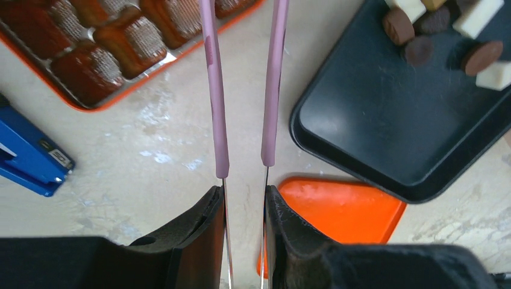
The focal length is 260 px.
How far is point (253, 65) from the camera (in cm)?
25.9
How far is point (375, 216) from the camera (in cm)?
37.0
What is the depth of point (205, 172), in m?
0.310
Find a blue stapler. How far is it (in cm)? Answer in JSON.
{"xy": [36, 164], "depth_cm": 25.3}
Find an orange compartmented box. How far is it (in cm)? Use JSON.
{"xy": [87, 68], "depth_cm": 23.3}
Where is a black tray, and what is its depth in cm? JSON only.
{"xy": [401, 123], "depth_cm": 30.7}
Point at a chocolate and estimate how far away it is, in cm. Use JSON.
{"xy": [483, 55], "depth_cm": 26.0}
